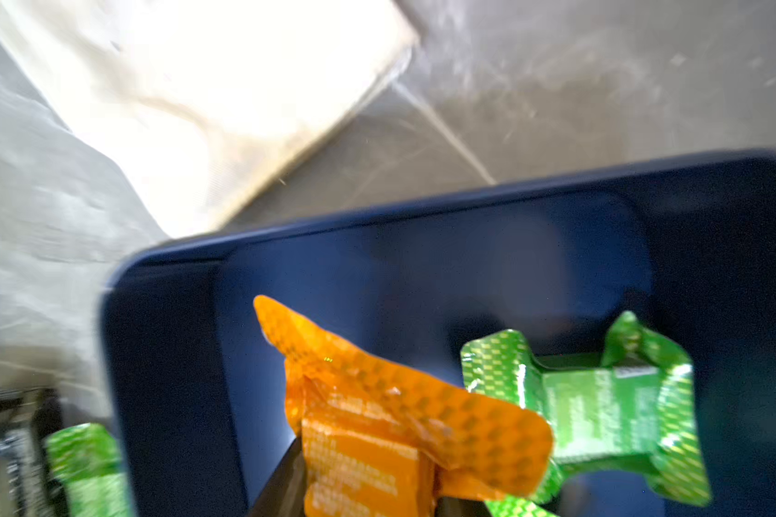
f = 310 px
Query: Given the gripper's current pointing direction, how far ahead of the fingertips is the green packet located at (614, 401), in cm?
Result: 2.2 centimetres forward.
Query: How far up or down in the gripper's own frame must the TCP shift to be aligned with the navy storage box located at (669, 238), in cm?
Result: Go 4.8 centimetres up.
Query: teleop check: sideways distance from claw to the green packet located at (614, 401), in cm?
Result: Looks like 9.3 centimetres to the right.
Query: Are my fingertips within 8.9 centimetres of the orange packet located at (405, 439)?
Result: Yes.
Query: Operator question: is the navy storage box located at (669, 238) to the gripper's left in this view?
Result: No.
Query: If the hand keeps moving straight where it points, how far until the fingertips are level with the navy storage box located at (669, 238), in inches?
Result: About 1.9 inches, forward only.
